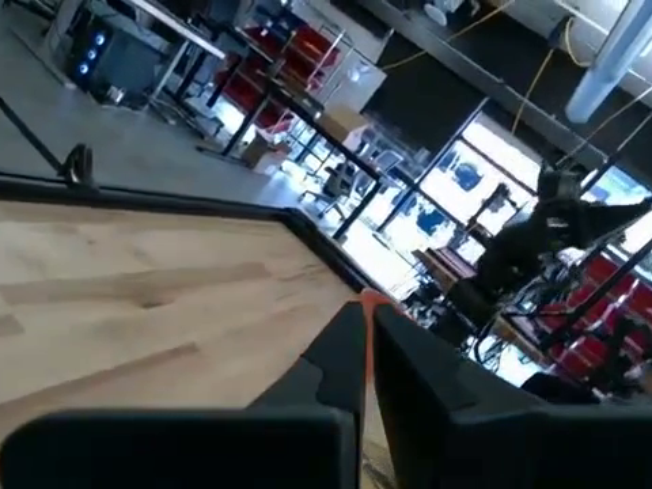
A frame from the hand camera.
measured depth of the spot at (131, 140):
3.05 m.
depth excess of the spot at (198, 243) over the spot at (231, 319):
0.09 m.
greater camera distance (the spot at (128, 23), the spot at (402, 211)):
The spot at (402, 211).
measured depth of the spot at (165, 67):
3.67 m.
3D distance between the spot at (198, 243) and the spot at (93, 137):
2.58 m.
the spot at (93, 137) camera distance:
2.69 m.
